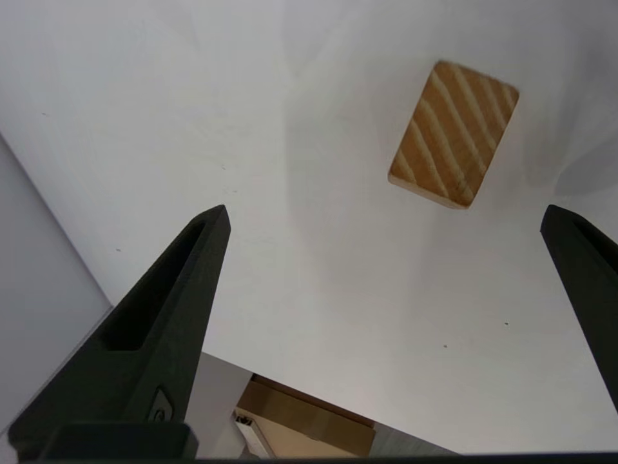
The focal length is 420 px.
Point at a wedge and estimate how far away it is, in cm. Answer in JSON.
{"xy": [453, 133], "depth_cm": 11.6}
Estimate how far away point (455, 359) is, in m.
0.224
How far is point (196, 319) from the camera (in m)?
0.095
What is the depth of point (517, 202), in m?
0.141
